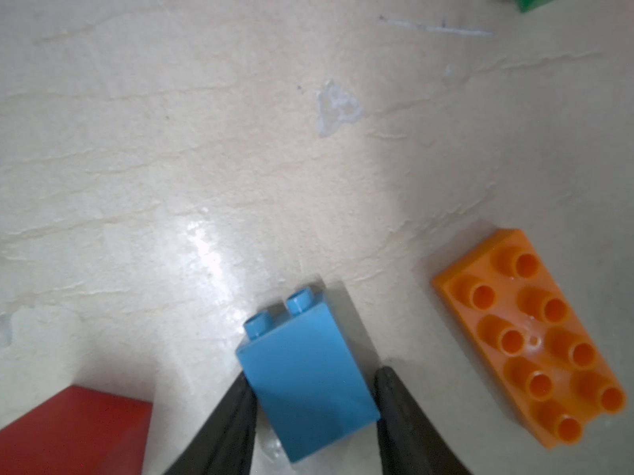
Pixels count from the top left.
distance from camera to pixel <536, 188> (centimeters) = 10
Distance (pixel <536, 188>, pixel <54, 416>) (centimeters) = 18
pixel <141, 242> camera distance (centimeters) = 10
pixel <28, 156> z distance from camera (centimeters) = 10
camera range to pixel <349, 304> (centimeters) = 10
pixel <54, 416> distance from lens (centimeters) = 9
pixel <349, 304> to pixel <46, 360> straight line (centimeters) = 11
